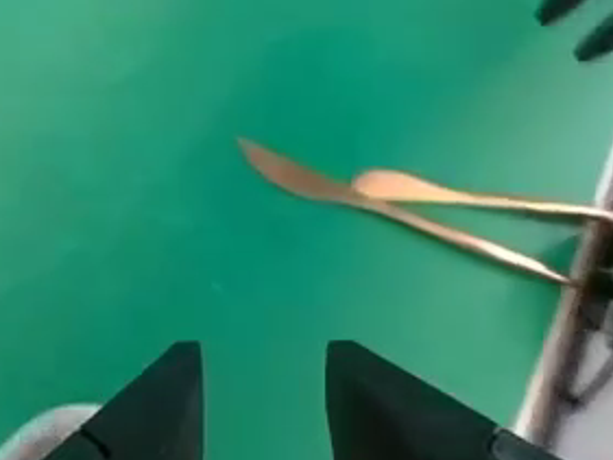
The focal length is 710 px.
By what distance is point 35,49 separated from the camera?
0.282 metres

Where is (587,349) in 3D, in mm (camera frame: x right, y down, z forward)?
(155, 68, 420)

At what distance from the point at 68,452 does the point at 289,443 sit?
246 mm

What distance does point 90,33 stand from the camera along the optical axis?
0.299 metres

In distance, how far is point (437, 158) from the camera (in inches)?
15.86

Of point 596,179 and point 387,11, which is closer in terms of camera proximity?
point 387,11

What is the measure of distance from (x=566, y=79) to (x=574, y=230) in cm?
10.8

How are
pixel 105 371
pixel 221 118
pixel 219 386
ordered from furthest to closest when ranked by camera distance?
pixel 221 118
pixel 219 386
pixel 105 371

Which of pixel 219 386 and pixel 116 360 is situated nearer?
pixel 116 360

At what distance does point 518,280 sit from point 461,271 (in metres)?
0.043

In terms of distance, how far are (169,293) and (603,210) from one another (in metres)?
0.303

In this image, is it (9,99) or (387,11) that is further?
(387,11)

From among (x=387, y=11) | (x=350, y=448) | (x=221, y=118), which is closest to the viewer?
(x=350, y=448)

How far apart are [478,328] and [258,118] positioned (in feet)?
0.525

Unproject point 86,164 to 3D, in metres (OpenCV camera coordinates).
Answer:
(-0.091, -0.027, 0.281)

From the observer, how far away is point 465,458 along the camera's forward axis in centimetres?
7.1

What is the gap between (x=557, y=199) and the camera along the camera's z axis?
452 millimetres

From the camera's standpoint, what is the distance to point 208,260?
0.993ft

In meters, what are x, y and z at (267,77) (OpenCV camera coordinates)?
(-0.020, -0.074, 0.349)

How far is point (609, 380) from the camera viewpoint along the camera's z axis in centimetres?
41.1

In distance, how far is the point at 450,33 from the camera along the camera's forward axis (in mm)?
439

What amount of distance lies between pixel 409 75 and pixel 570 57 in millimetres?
154

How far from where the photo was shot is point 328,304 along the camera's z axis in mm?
333
